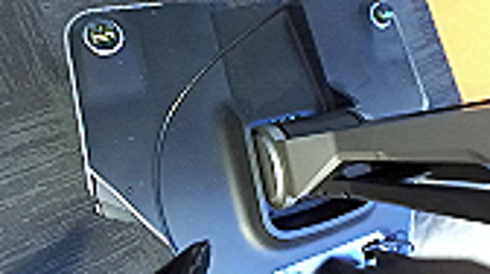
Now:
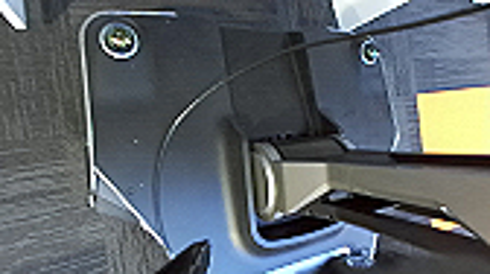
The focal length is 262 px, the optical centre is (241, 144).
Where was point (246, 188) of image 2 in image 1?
[252, 175]
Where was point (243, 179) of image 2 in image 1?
[248, 166]
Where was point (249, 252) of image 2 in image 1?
[265, 246]
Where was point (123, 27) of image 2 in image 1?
[107, 24]
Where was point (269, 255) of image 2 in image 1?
[289, 247]
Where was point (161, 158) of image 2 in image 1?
[159, 153]
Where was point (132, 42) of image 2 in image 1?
[117, 37]
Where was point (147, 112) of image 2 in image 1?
[139, 107]
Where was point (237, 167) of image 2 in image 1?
[241, 155]
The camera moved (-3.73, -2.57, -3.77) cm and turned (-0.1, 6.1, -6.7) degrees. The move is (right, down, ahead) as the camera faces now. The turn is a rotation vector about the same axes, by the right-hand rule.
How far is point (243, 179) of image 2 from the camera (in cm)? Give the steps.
Match in image 1: (248, 166)
Lens distortion: small
With the camera's turn undone = (248, 166) rotated by (0.1, -6.1, 6.7) degrees = (218, 165)
Disparity in x = 218 - 243 = -25 px
Pixels from centre = 218 - 241 = -23 px
Depth = (focal length * move right - pixels from centre * move ahead) / disparity = (262 * (-3.73) - (-23) * (-3.77)) / (-25) = (-977.26 - 86.71) / (-25) = -1063.97 / (-25) = 42.6 cm
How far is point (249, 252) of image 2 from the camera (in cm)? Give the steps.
Match in image 1: (265, 246)
Lens distortion: small
With the camera's turn undone = (265, 246) rotated by (0.1, -6.1, 6.7) degrees = (225, 246)
Disparity in x = 225 - 249 = -24 px
Pixels from centre = 225 - 241 = -16 px
Depth = (focal length * move right - pixels from centre * move ahead) / disparity = (262 * (-3.73) - (-16) * (-3.77)) / (-24) = (-977.26 - 60.32) / (-24) = -1037.58 / (-24) = 43.2 cm
